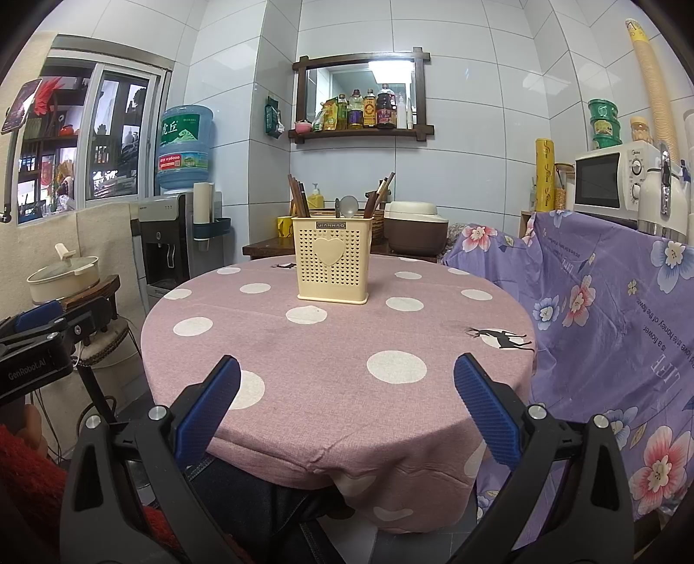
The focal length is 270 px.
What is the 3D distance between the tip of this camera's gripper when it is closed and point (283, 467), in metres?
0.153

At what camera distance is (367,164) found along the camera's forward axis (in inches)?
52.09

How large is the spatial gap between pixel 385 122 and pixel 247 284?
1022 millimetres

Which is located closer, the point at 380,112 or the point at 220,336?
the point at 220,336

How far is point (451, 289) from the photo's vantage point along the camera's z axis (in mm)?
579

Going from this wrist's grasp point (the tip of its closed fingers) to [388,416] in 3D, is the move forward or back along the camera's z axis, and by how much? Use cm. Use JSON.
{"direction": "forward", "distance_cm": 9.6}

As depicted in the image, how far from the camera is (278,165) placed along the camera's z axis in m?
1.300

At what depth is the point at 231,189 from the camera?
1.113 m

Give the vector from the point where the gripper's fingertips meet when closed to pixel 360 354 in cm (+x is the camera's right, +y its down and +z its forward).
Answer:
(1.6, 5.8, 20.2)

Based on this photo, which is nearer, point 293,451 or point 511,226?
point 293,451

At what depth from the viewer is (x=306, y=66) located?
3.871ft

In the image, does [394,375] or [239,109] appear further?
[239,109]

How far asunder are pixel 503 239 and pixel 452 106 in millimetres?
820

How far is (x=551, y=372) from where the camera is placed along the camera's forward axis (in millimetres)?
611

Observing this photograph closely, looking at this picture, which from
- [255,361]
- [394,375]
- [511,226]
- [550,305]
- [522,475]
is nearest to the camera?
[522,475]

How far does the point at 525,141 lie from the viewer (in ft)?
3.443

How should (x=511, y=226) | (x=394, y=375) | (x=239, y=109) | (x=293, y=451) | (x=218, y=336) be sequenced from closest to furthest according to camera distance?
(x=293, y=451) < (x=394, y=375) < (x=218, y=336) < (x=239, y=109) < (x=511, y=226)

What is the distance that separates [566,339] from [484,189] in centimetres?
89.7

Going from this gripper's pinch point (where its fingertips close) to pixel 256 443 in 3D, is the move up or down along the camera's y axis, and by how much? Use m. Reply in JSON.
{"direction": "down", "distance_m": 0.107}

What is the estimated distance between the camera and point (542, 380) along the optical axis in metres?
0.630

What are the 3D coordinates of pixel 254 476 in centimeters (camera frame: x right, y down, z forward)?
(-9.5, 20.1, 20.7)

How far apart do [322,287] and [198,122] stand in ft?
3.304

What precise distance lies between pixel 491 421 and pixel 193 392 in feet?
0.342

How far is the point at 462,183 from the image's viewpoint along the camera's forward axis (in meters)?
1.226

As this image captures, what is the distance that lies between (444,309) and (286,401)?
0.336 meters

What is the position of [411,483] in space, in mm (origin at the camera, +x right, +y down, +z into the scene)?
(65, 204, 204)

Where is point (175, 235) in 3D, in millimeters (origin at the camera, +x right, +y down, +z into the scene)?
(-704, -184, 923)
